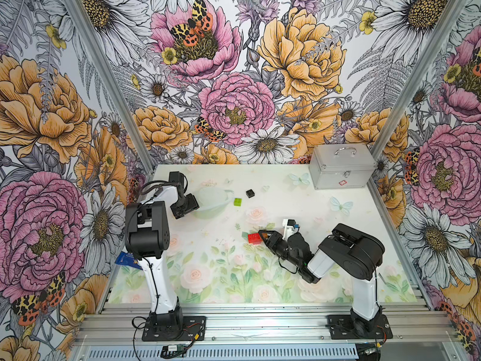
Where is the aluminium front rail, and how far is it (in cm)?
(96, 325), 82.8 cm
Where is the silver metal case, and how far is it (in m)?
(341, 166), 1.063 m
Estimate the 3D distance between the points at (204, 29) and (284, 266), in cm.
88.1
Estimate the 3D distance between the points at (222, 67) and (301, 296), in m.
0.908
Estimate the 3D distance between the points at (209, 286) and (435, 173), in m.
0.924
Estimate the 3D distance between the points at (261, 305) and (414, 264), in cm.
65.4
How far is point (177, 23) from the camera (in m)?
0.772
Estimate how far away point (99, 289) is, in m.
0.863
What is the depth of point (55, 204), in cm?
66.3
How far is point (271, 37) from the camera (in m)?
0.812
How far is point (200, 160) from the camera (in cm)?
125.2
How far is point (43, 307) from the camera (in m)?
0.624
